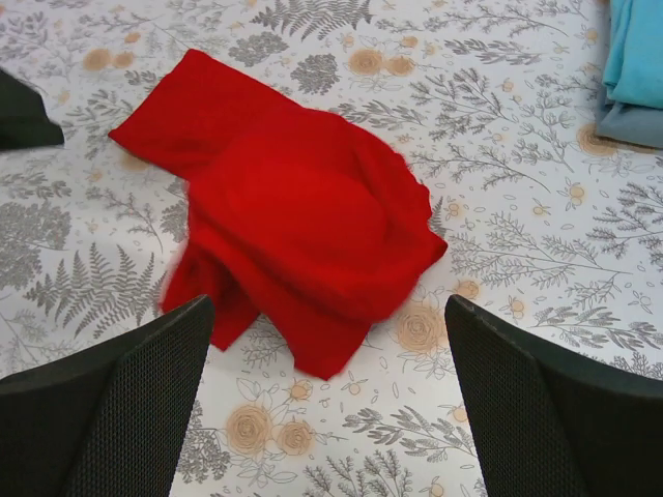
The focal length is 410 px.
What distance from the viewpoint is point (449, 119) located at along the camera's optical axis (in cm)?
43.3

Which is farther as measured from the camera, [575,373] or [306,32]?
[306,32]

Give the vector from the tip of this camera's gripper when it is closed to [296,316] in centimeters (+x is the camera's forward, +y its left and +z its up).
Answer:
(17.2, 2.6, -3.1)

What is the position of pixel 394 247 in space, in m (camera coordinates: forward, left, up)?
(0.339, -0.052, 0.004)

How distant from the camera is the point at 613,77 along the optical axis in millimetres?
375

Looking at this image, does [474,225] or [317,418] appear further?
[474,225]

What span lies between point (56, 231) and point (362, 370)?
0.366 meters

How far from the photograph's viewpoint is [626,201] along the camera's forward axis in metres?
0.378

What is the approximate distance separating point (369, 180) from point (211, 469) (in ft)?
0.916

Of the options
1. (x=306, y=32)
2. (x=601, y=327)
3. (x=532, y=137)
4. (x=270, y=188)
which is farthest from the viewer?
(x=306, y=32)

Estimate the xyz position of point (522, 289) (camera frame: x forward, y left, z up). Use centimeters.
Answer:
(36.2, -17.0, -3.3)

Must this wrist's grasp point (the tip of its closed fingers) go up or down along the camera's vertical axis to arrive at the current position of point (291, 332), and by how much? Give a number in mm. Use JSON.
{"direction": "down", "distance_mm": 45}

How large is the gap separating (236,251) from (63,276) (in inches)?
9.68

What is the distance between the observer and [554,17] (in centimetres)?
46.5

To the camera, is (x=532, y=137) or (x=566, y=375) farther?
(x=532, y=137)

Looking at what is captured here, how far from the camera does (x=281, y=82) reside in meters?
0.481

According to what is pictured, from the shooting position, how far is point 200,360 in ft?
0.441

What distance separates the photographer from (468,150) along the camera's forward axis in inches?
16.42

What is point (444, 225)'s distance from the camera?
1.287ft

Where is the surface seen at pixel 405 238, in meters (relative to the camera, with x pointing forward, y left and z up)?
(0.343, -0.062, 0.012)

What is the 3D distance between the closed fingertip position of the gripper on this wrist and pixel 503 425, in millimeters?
70

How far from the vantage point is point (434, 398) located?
340mm

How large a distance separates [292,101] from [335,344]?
0.921ft

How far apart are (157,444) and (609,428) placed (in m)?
0.099

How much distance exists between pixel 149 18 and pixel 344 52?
0.284 m

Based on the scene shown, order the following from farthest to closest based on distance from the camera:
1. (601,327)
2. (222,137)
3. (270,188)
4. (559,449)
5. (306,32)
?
(306,32), (222,137), (601,327), (270,188), (559,449)

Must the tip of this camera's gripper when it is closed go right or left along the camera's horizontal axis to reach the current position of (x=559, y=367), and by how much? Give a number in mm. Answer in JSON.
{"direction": "right", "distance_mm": 48}
